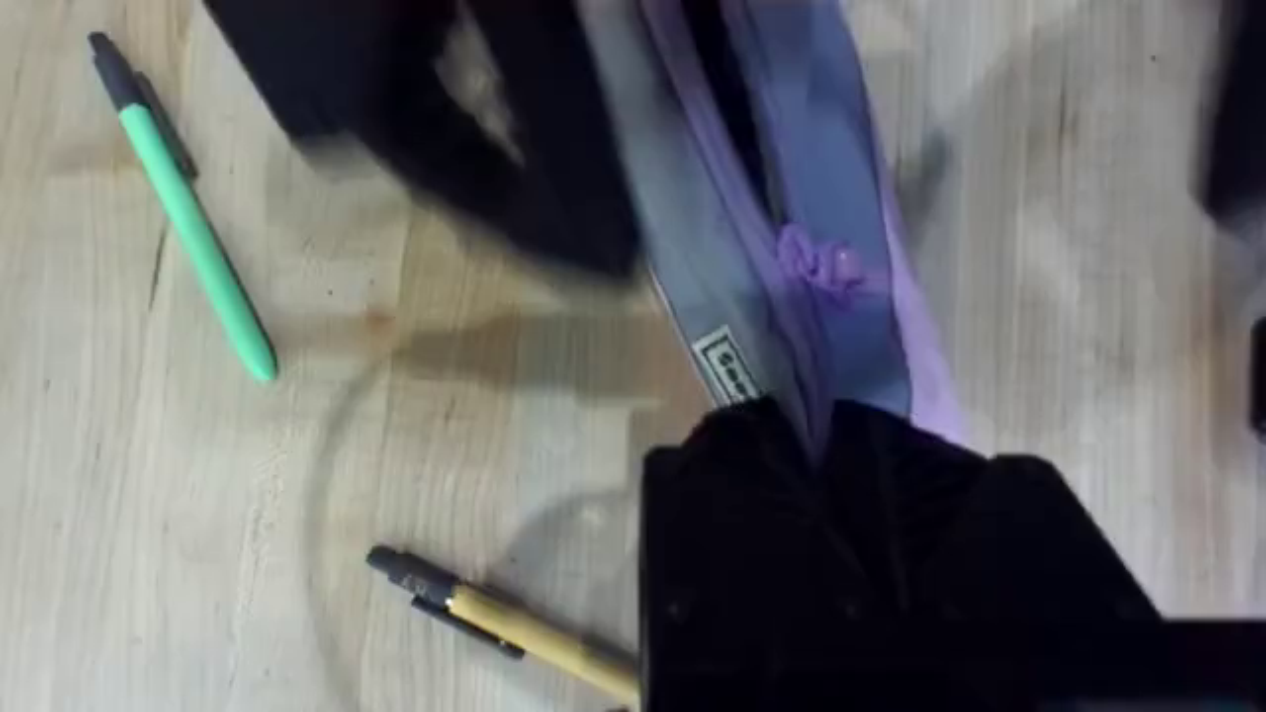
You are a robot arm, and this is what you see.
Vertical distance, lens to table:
26.5 cm
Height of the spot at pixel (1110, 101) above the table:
0.0 cm
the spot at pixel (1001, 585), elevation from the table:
16.1 cm
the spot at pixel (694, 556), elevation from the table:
15.6 cm
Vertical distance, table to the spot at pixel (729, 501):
14.5 cm
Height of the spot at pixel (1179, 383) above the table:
0.0 cm
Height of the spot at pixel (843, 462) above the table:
12.2 cm
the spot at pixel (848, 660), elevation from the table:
17.3 cm
